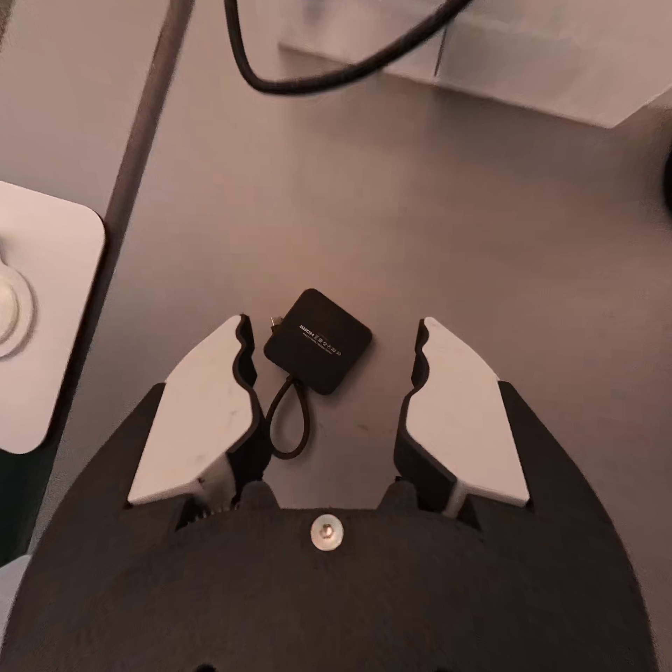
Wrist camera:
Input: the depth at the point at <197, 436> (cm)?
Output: The depth at the point at <197, 436> is 7.1 cm.
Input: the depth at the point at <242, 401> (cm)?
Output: The depth at the point at <242, 401> is 8.1 cm.
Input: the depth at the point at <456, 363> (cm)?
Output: The depth at the point at <456, 363> is 9.5 cm.
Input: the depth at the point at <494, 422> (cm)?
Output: The depth at the point at <494, 422> is 7.4 cm.
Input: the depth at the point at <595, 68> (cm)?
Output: The depth at the point at <595, 68> is 16.9 cm.
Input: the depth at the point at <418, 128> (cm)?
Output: The depth at the point at <418, 128> is 21.8 cm.
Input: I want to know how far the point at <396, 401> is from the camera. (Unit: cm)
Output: From the lens, the point at <396, 401> is about 21.5 cm away.
